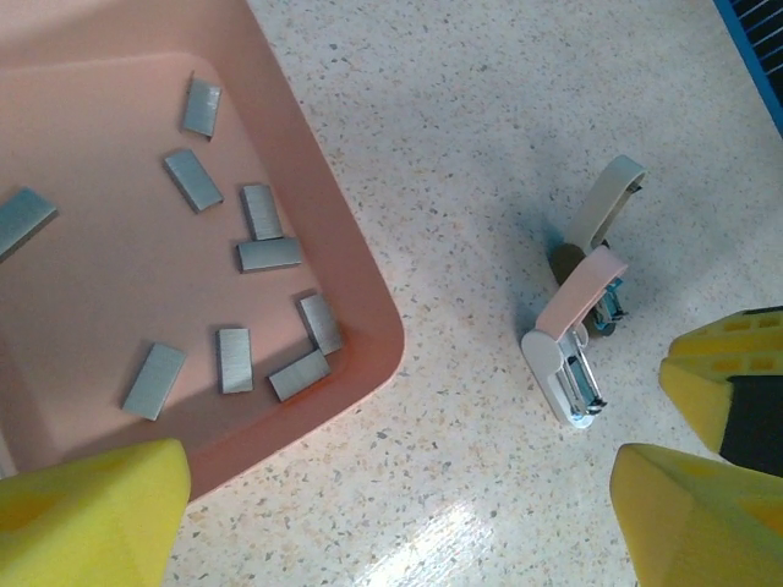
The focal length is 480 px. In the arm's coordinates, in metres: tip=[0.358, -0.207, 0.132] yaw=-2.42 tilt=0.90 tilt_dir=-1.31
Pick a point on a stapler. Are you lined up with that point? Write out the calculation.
Stapler: pixel (553, 347)
Going straight down, the gripper lands at: (288, 456)
Offset right in the image ≈ 0.150 m
Offset up in the image ≈ 0.053 m
Image right, in the arm's axes = (cos(yaw), sin(yaw)) = (cos(-2.42), sin(-2.42)) = (-0.751, -0.661)
Image up, in the arm's axes = (-sin(yaw), cos(yaw)) = (0.661, -0.751)
Move = offset right * image right + offset up * image up = 0.150 * (-0.751, -0.661) + 0.053 * (0.661, -0.751) = (-0.078, -0.139) m
New position = tip + move = (0.358, -0.207) + (-0.078, -0.139) = (0.280, -0.346) m
Length of the move = sqrt((-0.078)^2 + (-0.139)^2) = 0.159 m
Lined up (within 0.02 m)? 0.159 >= 0.02, so no
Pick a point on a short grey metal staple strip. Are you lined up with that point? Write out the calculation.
Short grey metal staple strip: pixel (155, 378)
Going straight down, the gripper lands at: (288, 456)
Offset right in the image ≈ -0.042 m
Offset up in the image ≈ 0.026 m
Image right, in the arm's axes = (cos(yaw), sin(yaw)) = (cos(-2.42), sin(-2.42)) = (-0.751, -0.661)
Image up, in the arm's axes = (-sin(yaw), cos(yaw)) = (0.661, -0.751)
Move = offset right * image right + offset up * image up = -0.042 * (-0.751, -0.661) + 0.026 * (0.661, -0.751) = (0.049, 0.008) m
New position = tip + move = (0.358, -0.207) + (0.049, 0.008) = (0.407, -0.199) m
Length of the move = sqrt(0.049^2 + 0.008^2) = 0.050 m
Lined up (within 0.02 m)? 0.050 >= 0.02, so no
